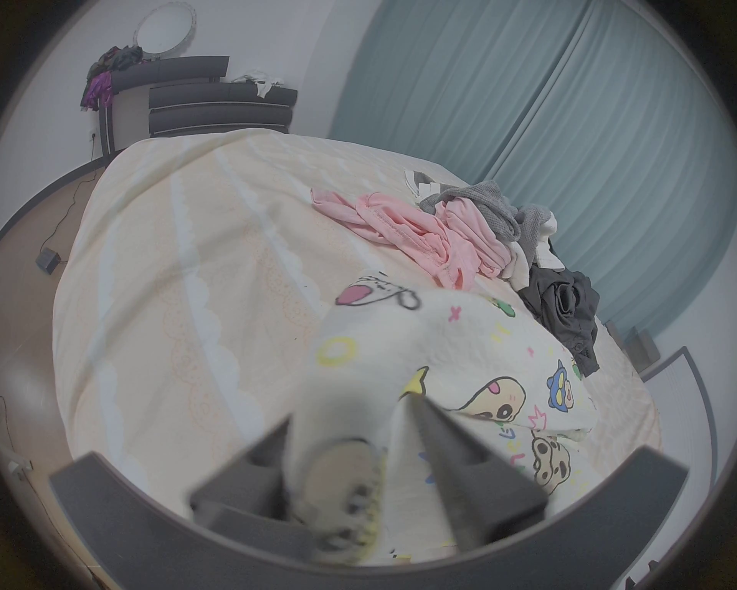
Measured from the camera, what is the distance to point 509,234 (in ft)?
0.781

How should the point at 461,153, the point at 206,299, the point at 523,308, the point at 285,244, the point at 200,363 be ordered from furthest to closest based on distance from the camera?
the point at 461,153 → the point at 523,308 → the point at 285,244 → the point at 206,299 → the point at 200,363

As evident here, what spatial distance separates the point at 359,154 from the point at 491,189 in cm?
41.2

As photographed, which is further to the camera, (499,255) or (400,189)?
(400,189)

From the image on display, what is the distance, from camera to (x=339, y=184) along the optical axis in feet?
0.988

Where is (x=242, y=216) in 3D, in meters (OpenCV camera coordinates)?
(-0.130, -0.081, 0.178)

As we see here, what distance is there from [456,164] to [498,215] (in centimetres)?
132.4

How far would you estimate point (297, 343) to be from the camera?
0.124 meters

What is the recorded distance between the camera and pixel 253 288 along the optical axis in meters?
0.135

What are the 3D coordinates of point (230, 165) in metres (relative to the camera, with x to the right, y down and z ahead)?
(-0.221, -0.210, 0.247)

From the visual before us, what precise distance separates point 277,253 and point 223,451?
15.0cm

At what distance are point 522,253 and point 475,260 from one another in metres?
0.092

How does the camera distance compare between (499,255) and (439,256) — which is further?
(499,255)

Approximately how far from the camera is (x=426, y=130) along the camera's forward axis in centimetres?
118.9

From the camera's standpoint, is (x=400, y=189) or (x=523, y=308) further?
(x=400, y=189)

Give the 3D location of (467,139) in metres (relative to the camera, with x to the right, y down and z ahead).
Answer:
(0.684, -1.062, 1.050)

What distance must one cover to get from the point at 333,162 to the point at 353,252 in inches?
11.48

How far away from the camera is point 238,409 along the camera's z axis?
86 millimetres

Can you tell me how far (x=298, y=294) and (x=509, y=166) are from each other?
59.95 inches

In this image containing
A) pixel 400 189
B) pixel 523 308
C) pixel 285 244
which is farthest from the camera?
pixel 400 189

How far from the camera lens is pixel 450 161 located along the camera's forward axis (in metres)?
1.206

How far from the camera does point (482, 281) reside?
276 millimetres

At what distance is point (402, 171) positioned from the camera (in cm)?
53.4
